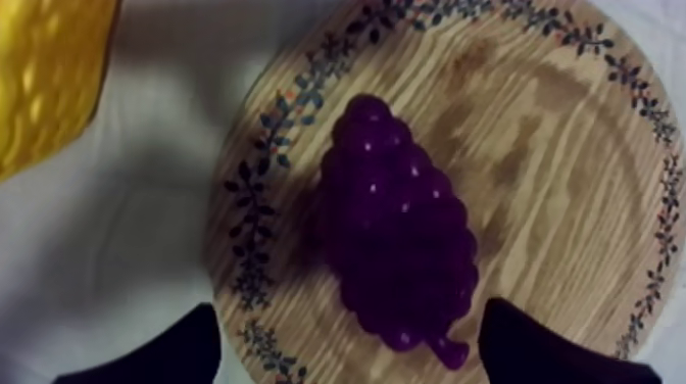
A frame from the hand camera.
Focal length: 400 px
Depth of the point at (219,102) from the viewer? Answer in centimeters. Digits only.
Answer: 20.6
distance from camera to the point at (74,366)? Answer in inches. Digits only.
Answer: 9.7
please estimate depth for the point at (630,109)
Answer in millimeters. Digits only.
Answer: 201
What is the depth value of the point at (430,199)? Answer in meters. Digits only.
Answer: 0.191
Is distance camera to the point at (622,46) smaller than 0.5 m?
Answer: yep
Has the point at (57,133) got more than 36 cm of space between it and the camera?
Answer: nope
